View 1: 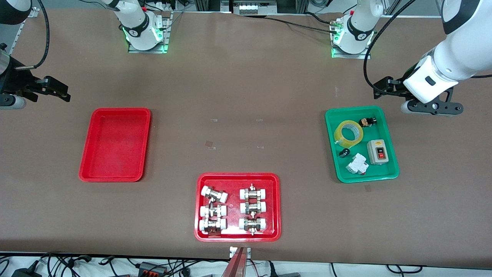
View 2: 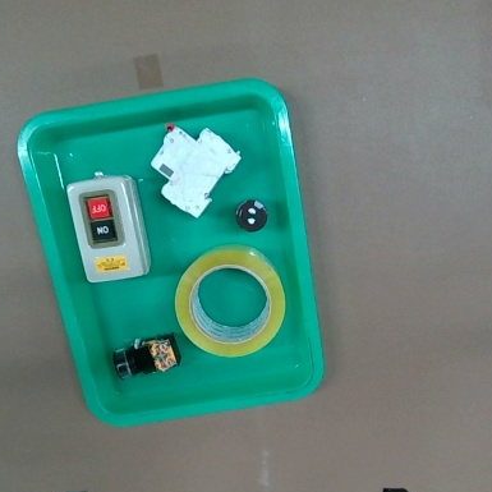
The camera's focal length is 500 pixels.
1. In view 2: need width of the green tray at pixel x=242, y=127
around 26.3 cm
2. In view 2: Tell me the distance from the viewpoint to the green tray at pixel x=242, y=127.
around 49.9 cm
